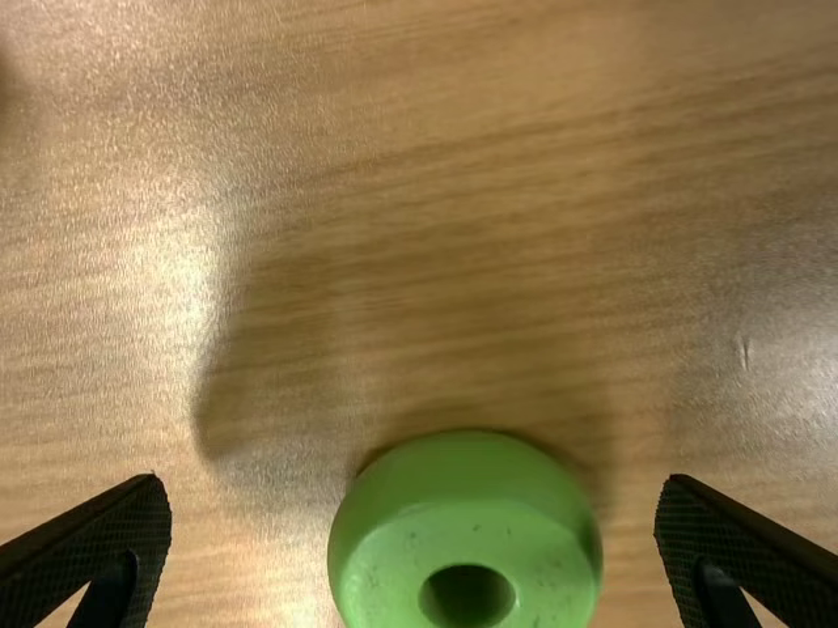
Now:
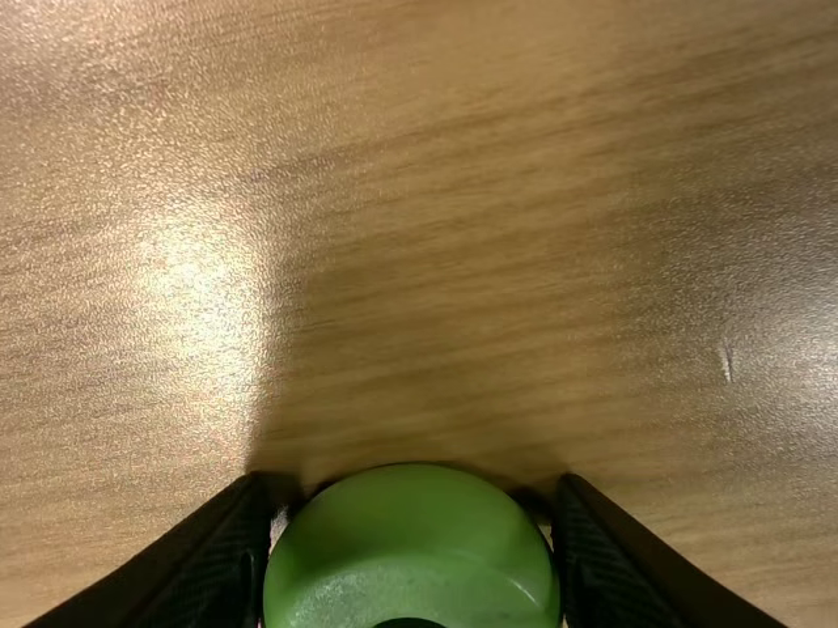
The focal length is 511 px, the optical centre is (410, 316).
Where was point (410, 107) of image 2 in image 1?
[482, 115]
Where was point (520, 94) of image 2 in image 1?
[578, 108]
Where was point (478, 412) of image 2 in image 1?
[520, 388]
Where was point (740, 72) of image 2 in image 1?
[767, 96]
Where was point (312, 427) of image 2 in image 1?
[369, 397]
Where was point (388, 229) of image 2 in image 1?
[454, 220]
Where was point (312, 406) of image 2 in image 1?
[371, 377]
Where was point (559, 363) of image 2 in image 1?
[595, 346]
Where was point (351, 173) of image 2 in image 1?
[426, 169]
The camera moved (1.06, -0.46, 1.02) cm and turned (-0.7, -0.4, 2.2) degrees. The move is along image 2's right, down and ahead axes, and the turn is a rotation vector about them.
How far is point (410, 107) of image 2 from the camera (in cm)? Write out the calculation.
Same point in image 1: (482, 115)
Lens distortion: small
With the camera's turn undone = (482, 115) rotated by (0.7, 0.4, -2.2) degrees = (478, 105)
Parallax in x = 478 - 410 = 68 px
Pixels from centre = 478 - 410 = 68 px
Depth = (focal length · move right - pixels from centre · move ahead) / parallax = (511 · 1.06 - 68 · 1.02) / 68 = (541.66 - 69.36) / 68 = 472.3 / 68 = 6.9 cm
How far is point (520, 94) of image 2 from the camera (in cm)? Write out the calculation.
Same point in image 1: (578, 108)
Lens distortion: small
With the camera's turn undone = (578, 108) rotated by (0.7, 0.4, -2.2) degrees = (575, 94)
Parallax in x = 575 - 520 = 55 px
Pixels from centre = 575 - 410 = 165 px
Depth = (focal length · move right - pixels from centre · move ahead) / parallax = (511 · 1.06 - 165 · 1.02) / 55 = (541.66 - 168.3) / 55 = 373.36 / 55 = 6.8 cm
